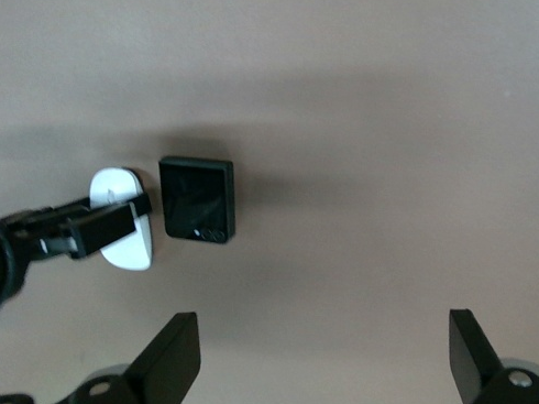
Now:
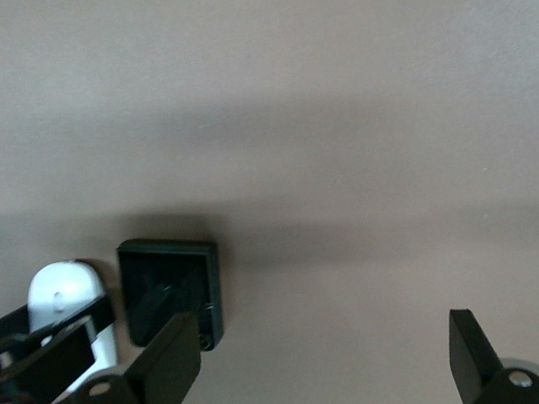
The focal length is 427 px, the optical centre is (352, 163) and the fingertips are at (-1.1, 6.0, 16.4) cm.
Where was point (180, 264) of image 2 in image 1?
[205, 175]
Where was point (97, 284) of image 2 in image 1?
[138, 185]
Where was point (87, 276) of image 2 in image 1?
[131, 179]
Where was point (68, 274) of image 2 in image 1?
[118, 177]
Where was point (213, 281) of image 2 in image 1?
[229, 189]
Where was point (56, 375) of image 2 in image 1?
[104, 230]
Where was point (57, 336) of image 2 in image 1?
[107, 209]
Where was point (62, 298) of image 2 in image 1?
[113, 192]
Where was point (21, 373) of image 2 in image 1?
[81, 225]
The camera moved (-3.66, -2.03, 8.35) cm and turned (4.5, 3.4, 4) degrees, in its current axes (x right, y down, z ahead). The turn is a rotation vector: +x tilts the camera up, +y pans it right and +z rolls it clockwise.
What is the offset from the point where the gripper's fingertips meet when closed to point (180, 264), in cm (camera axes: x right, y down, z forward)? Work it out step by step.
In image 1: (205, 175)
Lens distortion: small
Corrected for the turn = (205, 175) rotated by (-4.5, -3.4, -4) degrees = (177, 221)
Parallax in y = 221 - 264 = -43 px
Pixels from centre = 221 - 163 = 58 px
Depth = (focal length * move down - pixels from centre * move ahead) / parallax = (427 * (-2.03) - 58 * 8.35) / (-43) = (-866.81 - 484.3) / (-43) = -1351.11 / (-43) = 31.4 cm
Right of the camera = (x - centre x) * depth / focal length = (180 - 352) * 31.4 / 427 = -12.6 cm
Down from the camera = (y - centre y) * depth / focal length = (264 - 163) * 31.4 / 427 = 7.4 cm
Offset = (right, down, depth) - fingertips = (-12.6, 7.4, 31.4) - (-1.1, 6.0, 16.4) = (-11.5, 1.4, 15.0) cm
Is that point where the fingertips would close? no
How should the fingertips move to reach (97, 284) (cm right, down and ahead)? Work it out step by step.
In image 1: (138, 185)
Lens distortion: small
Corrected for the turn = (138, 185) rotated by (-4.5, -3.4, -4) degrees = (107, 237)
Parallax in y = 237 - 284 = -47 px
Pixels from centre = 237 - 163 = 74 px
Depth = (focal length * move down - pixels from centre * move ahead) / parallax = (427 * (-2.03) - 74 * 8.35) / (-47) = (-866.81 - 617.9) / (-47) = -1484.71 / (-47) = 31.6 cm
Right of the camera ≈ -19.2 cm
Down from the camera ≈ 9.0 cm
Offset = (right, down, depth) - fingertips = (-19.2, 9.0, 31.6) - (-1.1, 6.0, 16.4) = (-18.1, 3.0, 15.2) cm
Is that point where the fingertips would close? no
